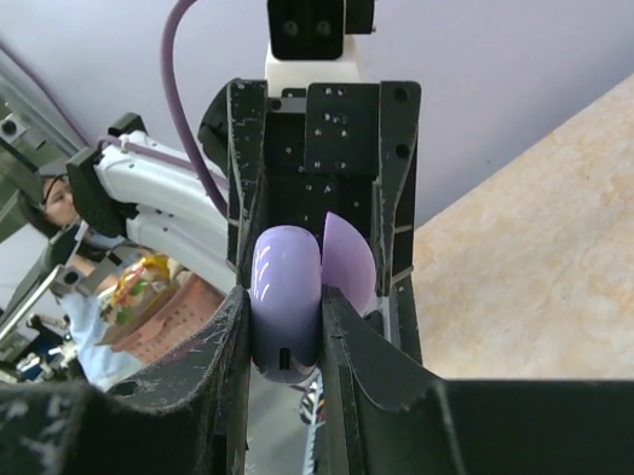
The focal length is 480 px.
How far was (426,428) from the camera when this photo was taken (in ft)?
0.14

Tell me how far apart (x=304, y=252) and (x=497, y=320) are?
41.4cm

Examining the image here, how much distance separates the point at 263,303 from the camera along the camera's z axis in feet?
0.41

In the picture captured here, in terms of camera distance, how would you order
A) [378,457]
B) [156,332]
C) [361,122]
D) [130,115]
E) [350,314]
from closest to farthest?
[378,457]
[350,314]
[361,122]
[130,115]
[156,332]

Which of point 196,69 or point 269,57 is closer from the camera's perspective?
point 269,57

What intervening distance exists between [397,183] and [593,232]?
35.2 cm

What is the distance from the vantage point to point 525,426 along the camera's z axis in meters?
0.03

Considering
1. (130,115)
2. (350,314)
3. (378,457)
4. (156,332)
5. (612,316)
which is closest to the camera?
(378,457)

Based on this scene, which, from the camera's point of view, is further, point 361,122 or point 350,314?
point 361,122

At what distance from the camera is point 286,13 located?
0.818 feet

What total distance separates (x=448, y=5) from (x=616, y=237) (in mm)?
404

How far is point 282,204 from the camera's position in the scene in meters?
0.26

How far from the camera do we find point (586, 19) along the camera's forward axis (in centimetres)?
65.8

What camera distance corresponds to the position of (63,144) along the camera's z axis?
0.80 m

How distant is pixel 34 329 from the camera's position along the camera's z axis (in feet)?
10.07

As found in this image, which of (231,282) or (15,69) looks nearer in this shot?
(231,282)

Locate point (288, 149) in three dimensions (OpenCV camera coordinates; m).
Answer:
(-0.016, -0.050, 0.268)

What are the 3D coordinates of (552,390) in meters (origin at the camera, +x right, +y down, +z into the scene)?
(0.017, 0.011, 0.034)

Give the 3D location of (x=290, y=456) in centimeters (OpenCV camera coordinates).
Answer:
(-3.2, 26.4, 57.2)

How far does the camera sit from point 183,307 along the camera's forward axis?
0.93m

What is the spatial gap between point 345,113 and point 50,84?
0.73 m

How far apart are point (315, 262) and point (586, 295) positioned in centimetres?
38.7
